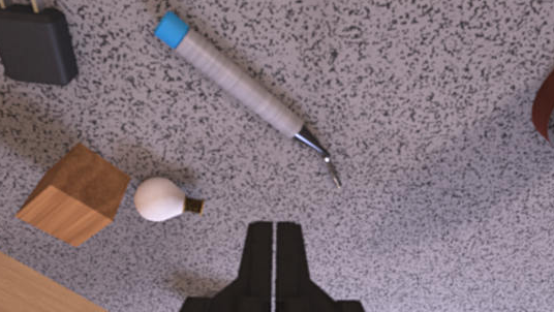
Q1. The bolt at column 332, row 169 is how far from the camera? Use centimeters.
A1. It's about 21.3 cm away.

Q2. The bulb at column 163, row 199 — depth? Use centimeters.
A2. Somewhere near 20.1 cm.

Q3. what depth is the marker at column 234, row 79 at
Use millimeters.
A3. It's roughly 166 mm from the lens.

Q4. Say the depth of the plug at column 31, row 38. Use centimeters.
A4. I'd say 14.8 cm.

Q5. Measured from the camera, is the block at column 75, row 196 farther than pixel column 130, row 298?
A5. no

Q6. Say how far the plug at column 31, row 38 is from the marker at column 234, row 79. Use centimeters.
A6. Roughly 8.6 cm.

